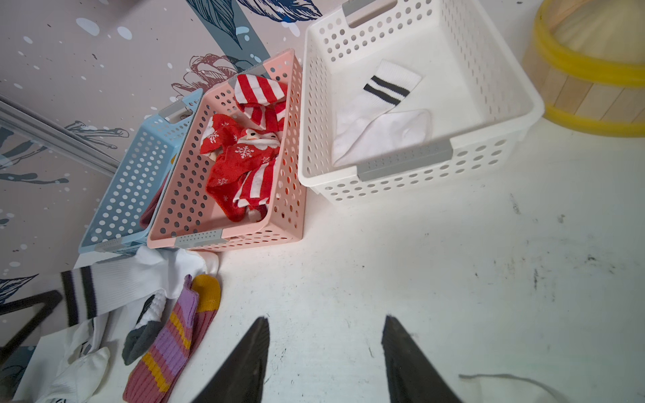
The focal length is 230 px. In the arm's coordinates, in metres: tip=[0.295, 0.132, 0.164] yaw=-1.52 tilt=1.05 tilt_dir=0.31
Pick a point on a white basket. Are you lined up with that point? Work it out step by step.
White basket: at (404, 164)
Spot straight below the gripper: (391, 337)
Error right in the picture ≈ 0.044 m
Error up in the picture ≈ 0.120 m
Picture right, in the arm's axes = (cos(yaw), sin(yaw)) = (cos(-1.52), sin(-1.52)) = (0.051, -0.999)
Picture up, in the arm's axes = (-sin(yaw), cos(yaw)) = (0.999, 0.051)
Move = error right * picture right + error up * picture up = 0.044 * (0.051, -0.999) + 0.120 * (0.999, 0.051) = (0.122, -0.038) m
Target = tip + move = (0.295, 0.132) + (0.122, -0.038) = (0.417, 0.094) m
Distance to move = sqrt(0.122^2 + (-0.038)^2) = 0.128 m
Lined up (within 0.02 m)? 0.128 >= 0.02, so no
